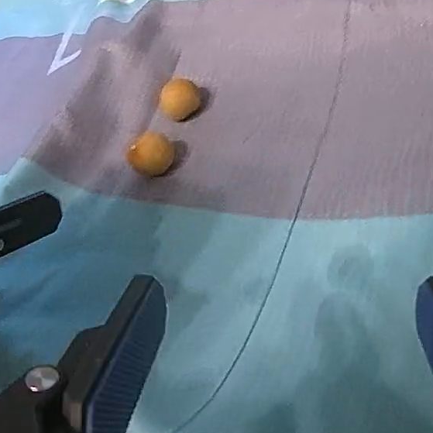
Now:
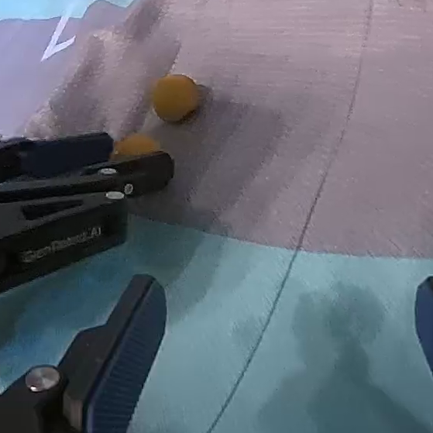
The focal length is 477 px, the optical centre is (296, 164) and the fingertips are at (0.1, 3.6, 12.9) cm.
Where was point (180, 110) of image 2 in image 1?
[185, 110]
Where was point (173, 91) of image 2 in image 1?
[177, 94]
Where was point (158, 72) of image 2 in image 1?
[162, 77]
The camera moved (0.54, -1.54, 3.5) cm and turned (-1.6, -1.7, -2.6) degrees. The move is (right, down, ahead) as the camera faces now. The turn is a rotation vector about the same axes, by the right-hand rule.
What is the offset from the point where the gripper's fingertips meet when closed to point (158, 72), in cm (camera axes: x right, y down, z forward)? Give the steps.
Same point in image 1: (162, 77)
Lens distortion: small
Corrected for the turn = (162, 77) rotated by (1.6, 1.7, 2.6) degrees = (181, 58)
Parallax in x = 181 - 158 = 23 px
Pixels from centre = 181 - 296 = -115 px
Depth = (focal length * move right - pixels from centre * move ahead) / parallax = (477 * 0.54 - (-115) * 3.5) / 23 = (257.58 - (-402.5)) / 23 = 660.08 / 23 = 28.7 cm
Right of the camera ~ -8.7 cm
Down from the camera ~ -5.8 cm
From the fingertips = (right, down, depth) - fingertips = (-8.7, -5.8, 28.7) - (0.1, 3.6, 12.9) = (-8.8, -9.4, 15.8) cm
Between the fingers? no
